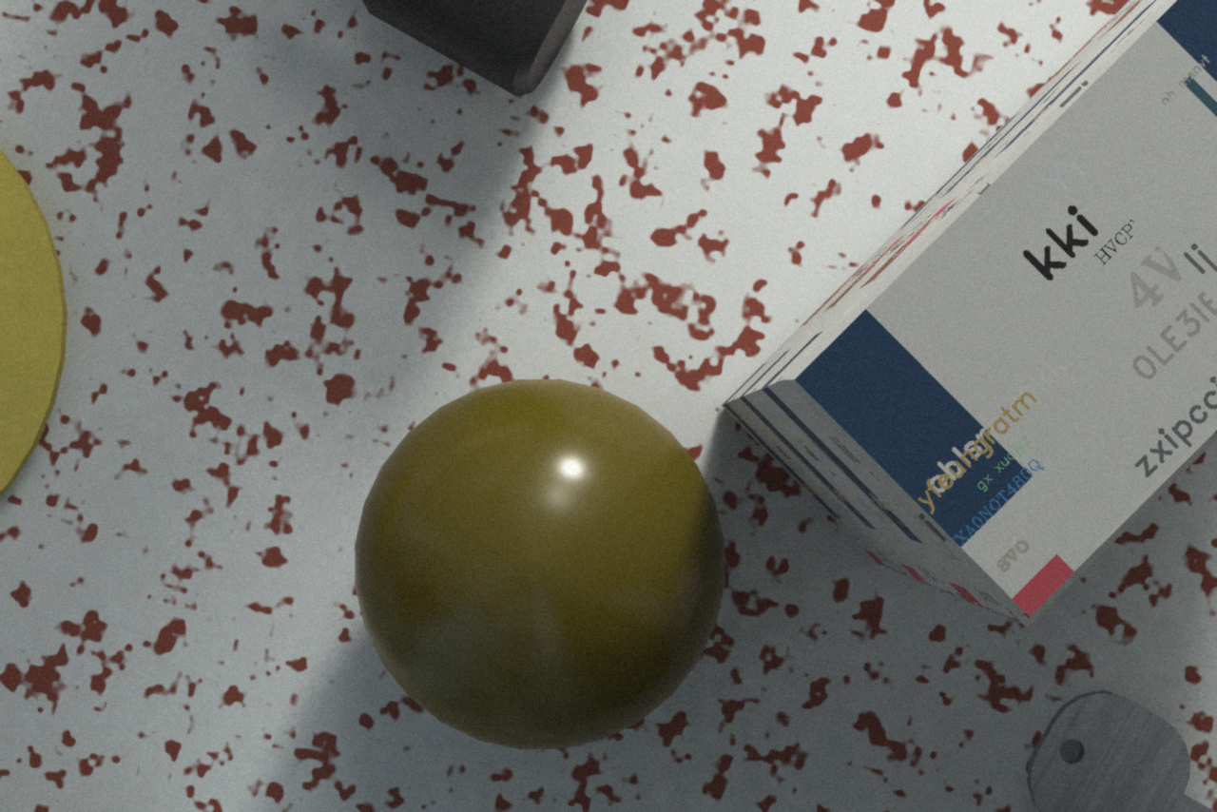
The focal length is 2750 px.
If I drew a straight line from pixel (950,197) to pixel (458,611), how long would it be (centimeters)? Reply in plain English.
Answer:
The segment joining pixel (950,197) and pixel (458,611) has a length of 9.8 cm.
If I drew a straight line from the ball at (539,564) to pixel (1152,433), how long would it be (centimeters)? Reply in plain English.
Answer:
The segment joining the ball at (539,564) and pixel (1152,433) has a length of 12.5 cm.
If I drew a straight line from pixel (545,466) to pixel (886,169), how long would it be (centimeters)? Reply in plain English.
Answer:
The segment joining pixel (545,466) and pixel (886,169) has a length of 8.9 cm.
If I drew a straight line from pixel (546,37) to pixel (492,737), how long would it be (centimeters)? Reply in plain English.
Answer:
The segment joining pixel (546,37) and pixel (492,737) has a length of 10.5 cm.
